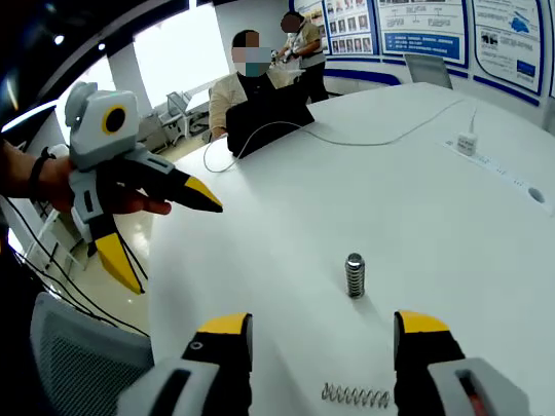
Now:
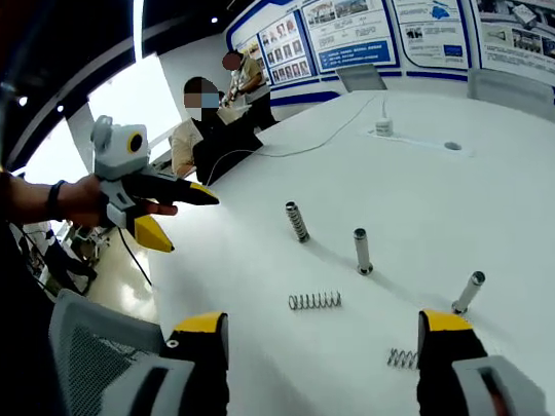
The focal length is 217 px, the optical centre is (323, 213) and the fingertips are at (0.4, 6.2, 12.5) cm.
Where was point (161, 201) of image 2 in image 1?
[151, 195]
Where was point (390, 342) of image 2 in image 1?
out of view
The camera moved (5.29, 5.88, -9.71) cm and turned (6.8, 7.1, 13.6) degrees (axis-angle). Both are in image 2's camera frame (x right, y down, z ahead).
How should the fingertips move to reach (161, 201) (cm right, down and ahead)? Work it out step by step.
Match in image 1: (151, 195)
Lens distortion: too large to triangulate
Depth: about 24.1 cm
Right of the camera: about -22.6 cm
Down from the camera: about -1.6 cm
From the fingertips = (right, down, depth) - fingertips = (-22.6, -1.6, 24.1) - (0.4, 6.2, 12.5) = (-23.0, -7.8, 11.6) cm
Would closing now pinch that exact spot? no
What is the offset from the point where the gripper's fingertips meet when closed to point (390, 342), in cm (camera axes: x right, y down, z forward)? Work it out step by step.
Match in image 1: out of view, so can't triangulate
Depth: about 16.0 cm
Right of the camera: about 5.8 cm
Down from the camera: about 11.4 cm
From the fingertips = (right, down, depth) - fingertips = (5.8, 11.4, 16.0) - (0.4, 6.2, 12.5) = (5.4, 5.2, 3.5) cm
Would closing now pinch that exact spot? no
